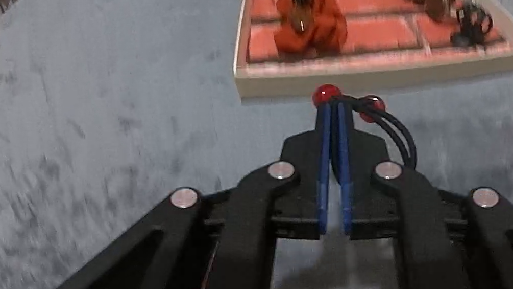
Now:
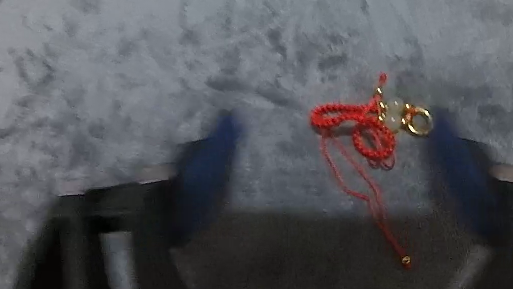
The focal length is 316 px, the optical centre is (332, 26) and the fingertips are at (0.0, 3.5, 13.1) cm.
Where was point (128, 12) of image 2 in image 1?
[75, 180]
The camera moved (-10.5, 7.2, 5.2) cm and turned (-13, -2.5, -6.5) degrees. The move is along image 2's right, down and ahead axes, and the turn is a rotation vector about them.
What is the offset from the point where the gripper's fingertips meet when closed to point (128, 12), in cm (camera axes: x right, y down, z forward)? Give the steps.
Same point in image 1: (75, 180)
Lens distortion: too large to triangulate
Estimated depth ≈ 15.9 cm
Right of the camera ≈ -12.1 cm
Down from the camera ≈ -0.8 cm
From the fingertips = (right, down, depth) - fingertips = (-12.1, -0.8, 15.9) - (0.0, 3.5, 13.1) = (-12.1, -4.3, 2.8) cm
Between the fingers? no
